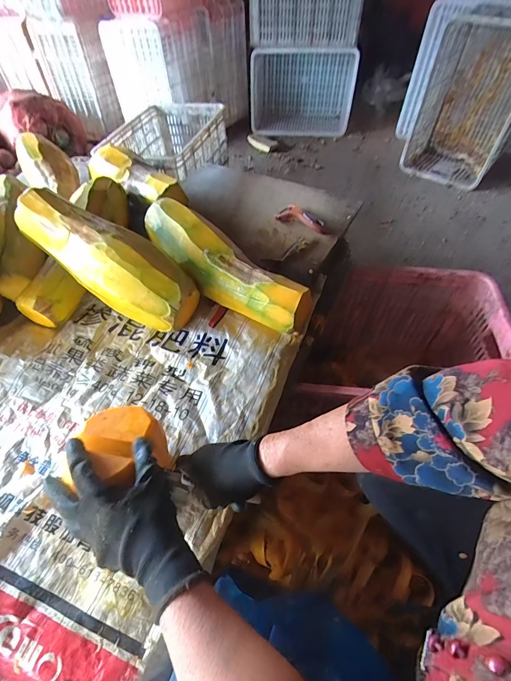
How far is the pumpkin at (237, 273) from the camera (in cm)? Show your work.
Edges: (145, 214), (305, 323)
True size ≈ 35.7 cm
Size in the image = √((305 - 145)² + (323 - 214)²) = 194 px
Focal length ≈ 340 px
Depth = focal length × true size / size in the image = 340 × 35.7 / 194 = 62.6 cm
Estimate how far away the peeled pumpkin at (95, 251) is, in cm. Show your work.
Edges: (20, 195), (189, 320)
True size ≈ 35.9 cm
Size in the image = √((189 - 20)² + (320 - 195)²) = 210 px
Depth = focal length × true size / size in the image = 340 × 35.9 / 210 = 58.1 cm
